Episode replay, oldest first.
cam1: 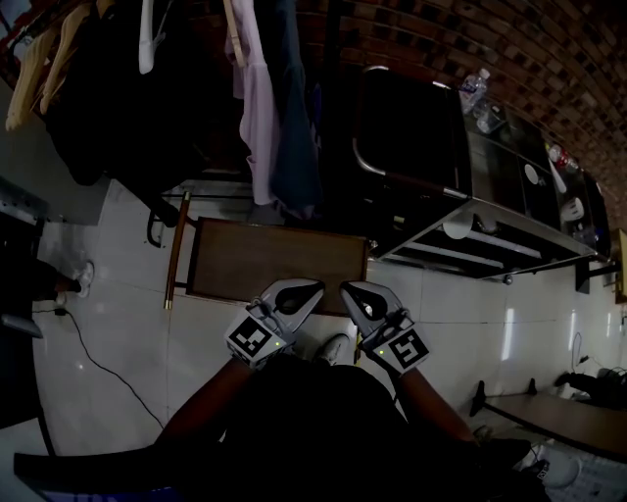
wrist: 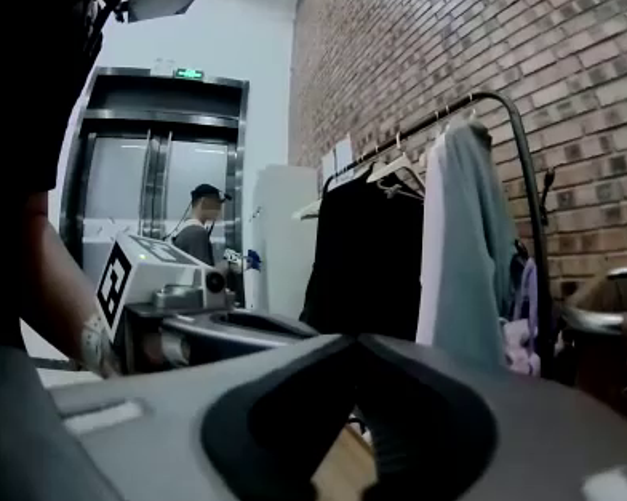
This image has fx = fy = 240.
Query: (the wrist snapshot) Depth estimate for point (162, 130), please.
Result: 2.52 m.
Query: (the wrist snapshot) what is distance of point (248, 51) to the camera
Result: 2.56 m.
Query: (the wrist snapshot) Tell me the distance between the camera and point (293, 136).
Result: 2.57 m.
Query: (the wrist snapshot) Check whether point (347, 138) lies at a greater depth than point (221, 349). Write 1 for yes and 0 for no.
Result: 1
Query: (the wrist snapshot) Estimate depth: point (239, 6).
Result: 2.46 m.
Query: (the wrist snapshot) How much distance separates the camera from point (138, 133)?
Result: 2.45 m.
